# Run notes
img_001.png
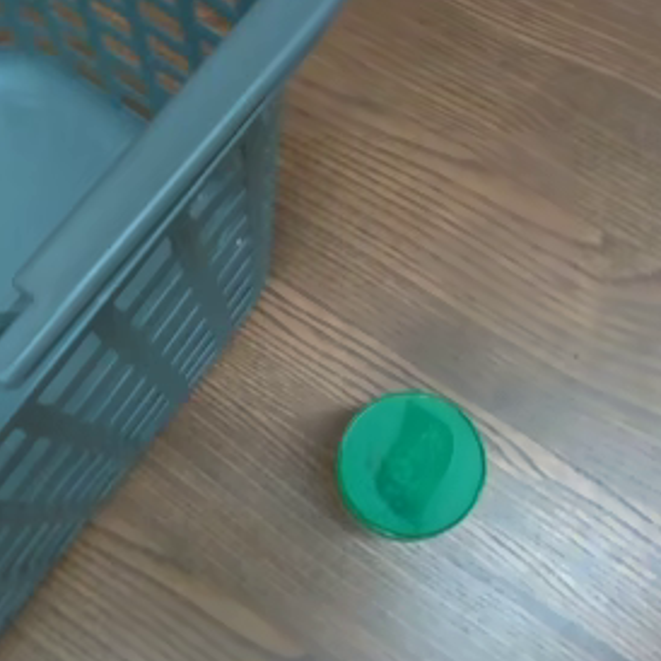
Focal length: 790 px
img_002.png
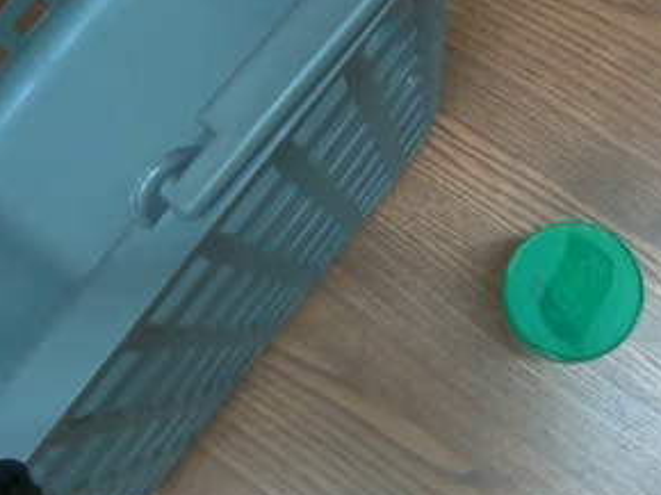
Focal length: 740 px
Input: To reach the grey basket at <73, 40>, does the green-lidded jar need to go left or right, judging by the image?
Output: Left
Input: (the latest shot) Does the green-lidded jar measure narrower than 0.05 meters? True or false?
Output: False
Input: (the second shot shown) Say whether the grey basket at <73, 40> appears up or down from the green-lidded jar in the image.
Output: Up
